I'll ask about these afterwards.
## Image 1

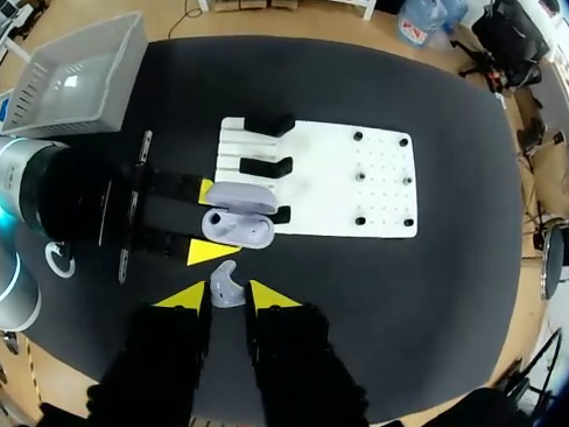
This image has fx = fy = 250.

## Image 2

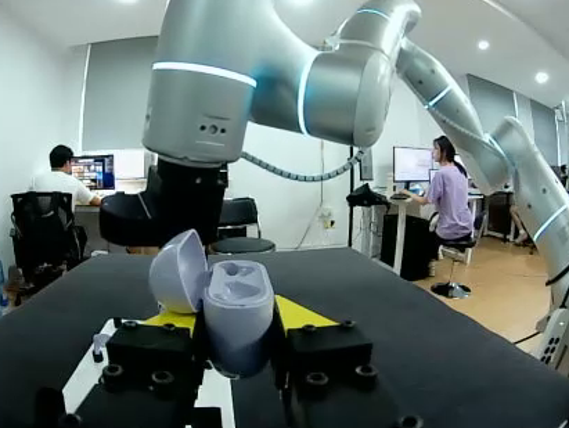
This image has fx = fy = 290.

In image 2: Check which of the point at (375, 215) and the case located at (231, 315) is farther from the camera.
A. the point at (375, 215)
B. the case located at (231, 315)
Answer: A. the point at (375, 215)
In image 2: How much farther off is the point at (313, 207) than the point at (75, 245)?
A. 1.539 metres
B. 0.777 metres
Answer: A. 1.539 metres
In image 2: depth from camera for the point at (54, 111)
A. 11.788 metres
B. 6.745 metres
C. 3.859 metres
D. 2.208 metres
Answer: D. 2.208 metres
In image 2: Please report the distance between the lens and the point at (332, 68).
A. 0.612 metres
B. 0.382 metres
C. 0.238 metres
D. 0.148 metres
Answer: C. 0.238 metres
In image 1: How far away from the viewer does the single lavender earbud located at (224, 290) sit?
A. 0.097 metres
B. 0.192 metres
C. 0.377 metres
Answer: A. 0.097 metres
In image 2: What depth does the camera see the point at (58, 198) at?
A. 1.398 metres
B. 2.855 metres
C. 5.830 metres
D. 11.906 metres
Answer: A. 1.398 metres
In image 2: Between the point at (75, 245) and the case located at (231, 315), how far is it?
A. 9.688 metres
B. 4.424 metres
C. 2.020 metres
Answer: C. 2.020 metres
